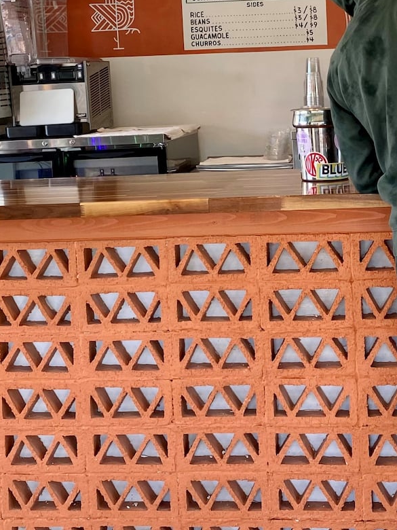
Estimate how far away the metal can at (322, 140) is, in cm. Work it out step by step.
Edges: (305, 107), (325, 181)
Actual size ~ 22.9 cm
Size in pixels = sqrt((325 - 305)**2 + (181 - 107)**2) = 77 px
Focal length ~ 810 px
Distance from the camera = focal length * actual size / size in pixels = 810 * 22.9 / 77 = 240.9 cm
